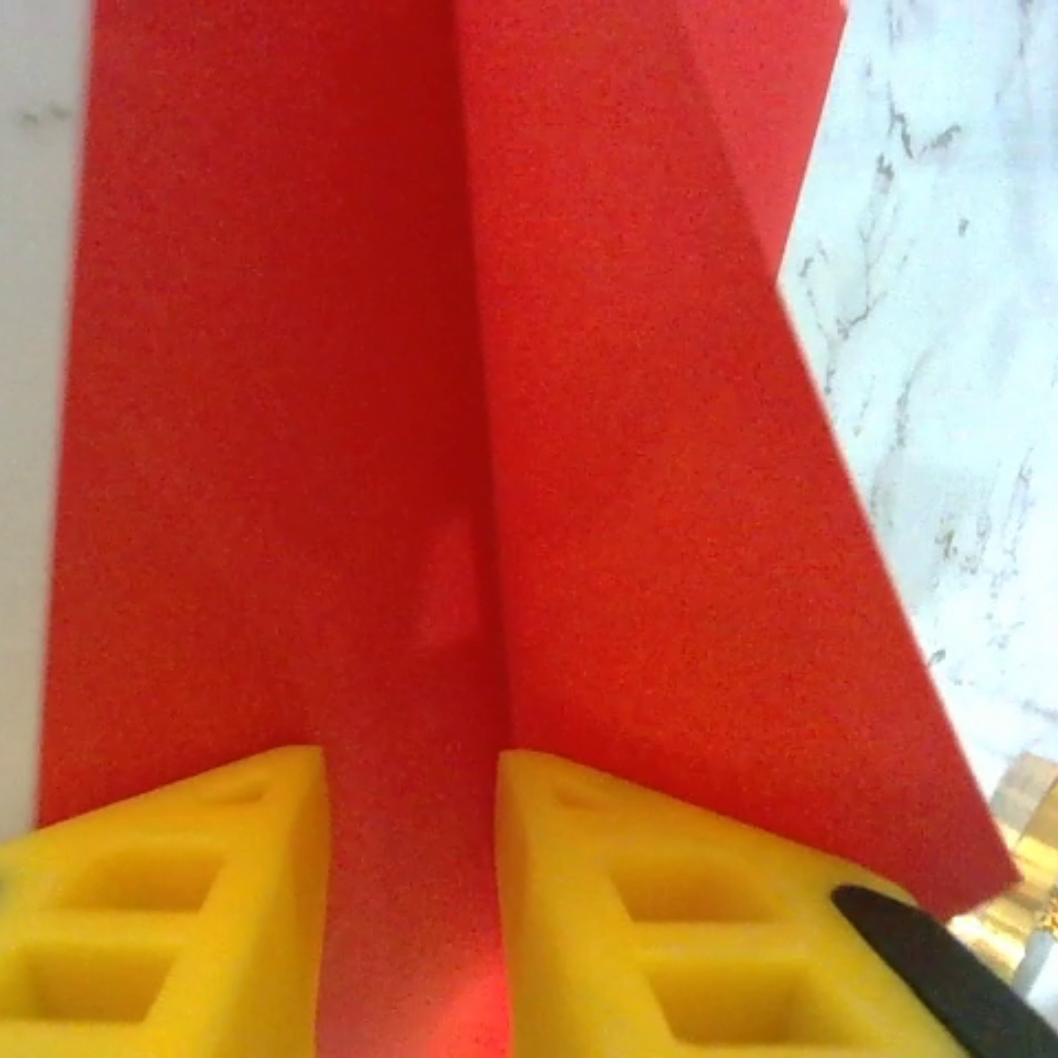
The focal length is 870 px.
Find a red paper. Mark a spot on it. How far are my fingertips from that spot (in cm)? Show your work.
Where the fingertips would meet: at (413, 794), depth ≈ 9.5 cm
Red paper: at (278, 534), depth ≈ 7.8 cm
Forward = object depth − fingertip depth = 7.8 − 9.5 = -1.7 cm
Right of the fingertips ≈ -1.2 cm
Down from the fingertips ≈ -2.9 cm
Distance = √(forward² + right² + down²) = √((-1.7)² + (-1.2)² + (-2.9)²) = 3.6 cm
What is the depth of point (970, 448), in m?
0.204
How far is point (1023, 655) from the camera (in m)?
0.314
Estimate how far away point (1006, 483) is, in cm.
23.2
